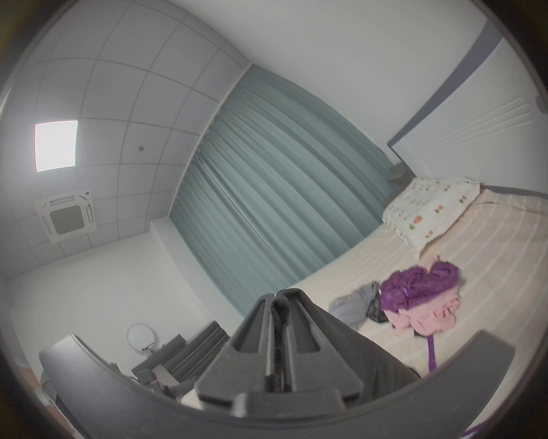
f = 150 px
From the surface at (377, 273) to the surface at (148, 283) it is 3.37 m.
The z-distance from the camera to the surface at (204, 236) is 2.50 m.
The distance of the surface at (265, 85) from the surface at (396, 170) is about 1.81 m.
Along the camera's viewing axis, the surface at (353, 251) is 1.12 m out.
